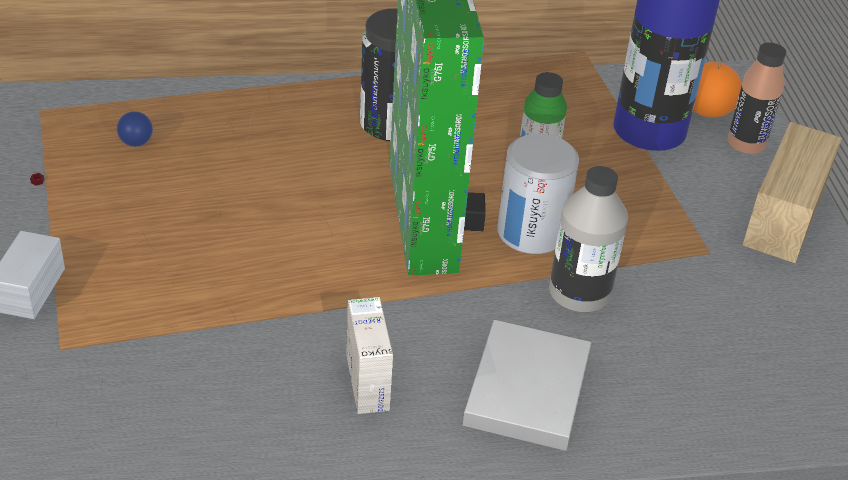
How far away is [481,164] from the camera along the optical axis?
1.477 metres

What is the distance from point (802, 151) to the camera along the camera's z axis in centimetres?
140.9

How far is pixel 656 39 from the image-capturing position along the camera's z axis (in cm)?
142.0

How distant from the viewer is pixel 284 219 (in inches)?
54.64

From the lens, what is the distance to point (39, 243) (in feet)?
4.181

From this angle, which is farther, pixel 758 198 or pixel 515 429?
pixel 758 198

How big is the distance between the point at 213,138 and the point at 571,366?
516 mm

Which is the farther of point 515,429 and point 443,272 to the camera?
point 443,272

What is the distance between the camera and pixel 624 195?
1451 millimetres

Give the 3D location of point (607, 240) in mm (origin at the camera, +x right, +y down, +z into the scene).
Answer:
(176, 0, 1247)

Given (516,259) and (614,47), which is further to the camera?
(614,47)

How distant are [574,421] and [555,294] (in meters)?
0.159

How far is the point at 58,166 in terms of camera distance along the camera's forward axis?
1.431m

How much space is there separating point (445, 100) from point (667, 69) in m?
0.360

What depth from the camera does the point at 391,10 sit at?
1449 mm

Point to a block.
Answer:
(791, 192)

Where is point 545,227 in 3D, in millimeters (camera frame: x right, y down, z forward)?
(126, -13, 1340)

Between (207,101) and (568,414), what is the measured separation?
616 millimetres
